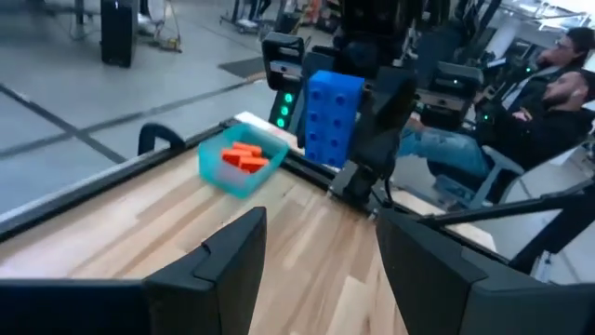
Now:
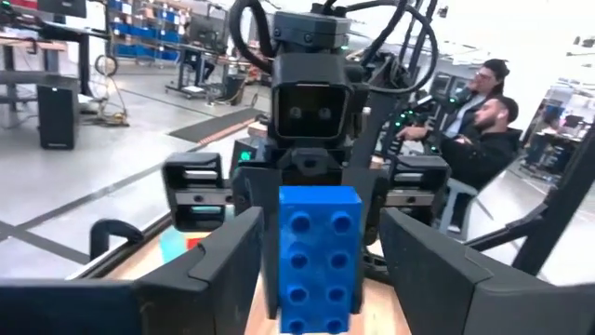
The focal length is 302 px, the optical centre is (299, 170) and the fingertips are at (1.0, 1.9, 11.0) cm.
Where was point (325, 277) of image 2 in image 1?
[329, 131]
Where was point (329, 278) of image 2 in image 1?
[331, 132]
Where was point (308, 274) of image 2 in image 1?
[318, 126]
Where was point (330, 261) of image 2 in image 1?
[332, 122]
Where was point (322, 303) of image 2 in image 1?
[326, 145]
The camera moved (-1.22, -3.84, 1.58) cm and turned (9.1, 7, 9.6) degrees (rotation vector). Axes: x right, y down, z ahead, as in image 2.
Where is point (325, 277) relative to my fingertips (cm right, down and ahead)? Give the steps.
Same point in image 1: (329, 131)
Lens distortion: small
Corrected for the turn = (329, 131) rotated by (-9.1, -7, -9.6) degrees = (289, 178)
Parallax in y = 178 - 277 = -99 px
Pixels from centre = 178 - 170 = 8 px
Depth = (focal length * move down - pixels from centre * move ahead) / parallax = (302 * (-3.84) - 8 * 1.58) / (-99) = (-1159.68 - 12.64) / (-99) = -1172.32 / (-99) = 11.8 cm
Right of the camera = (x - centre x) * depth / focal length = (325 - 299) * 11.8 / 302 = 1.0 cm
Down from the camera = (y - centre y) * depth / focal length = (277 - 170) * 11.8 / 302 = 4.2 cm
From the fingertips = (right, down, depth) - fingertips = (1.0, 4.2, 11.8) - (1.0, 1.9, 11.0) = (0.0, 2.3, 0.8) cm
Would closing now pinch that exact spot? no
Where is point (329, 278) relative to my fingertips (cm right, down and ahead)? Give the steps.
Same point in image 1: (331, 132)
Lens distortion: small
Corrected for the turn = (331, 132) rotated by (-9.1, -7, -9.6) degrees = (291, 178)
Parallax in y = 178 - 278 = -100 px
Pixels from centre = 178 - 170 = 8 px
Depth = (focal length * move down - pixels from centre * move ahead) / parallax = (302 * (-3.84) - 8 * 1.58) / (-100) = (-1159.68 - 12.64) / (-100) = -1172.32 / (-100) = 11.7 cm
Right of the camera = (x - centre x) * depth / focal length = (329 - 299) * 11.7 / 302 = 1.2 cm
Down from the camera = (y - centre y) * depth / focal length = (278 - 170) * 11.7 / 302 = 4.2 cm
From the fingertips = (right, down, depth) - fingertips = (1.2, 4.2, 11.7) - (1.0, 1.9, 11.0) = (0.2, 2.3, 0.7) cm
Would closing now pinch that exact spot? no
